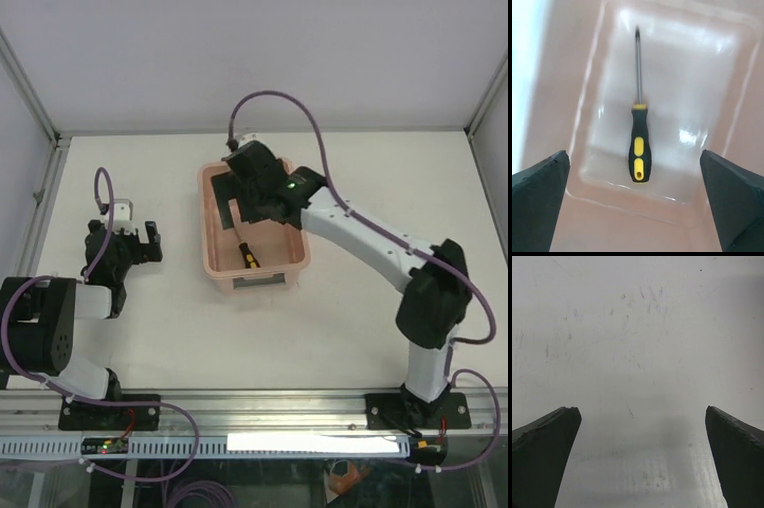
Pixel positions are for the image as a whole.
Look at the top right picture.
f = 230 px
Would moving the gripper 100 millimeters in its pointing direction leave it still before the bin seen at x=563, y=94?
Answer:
Yes
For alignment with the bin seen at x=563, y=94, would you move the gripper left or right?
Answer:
Left
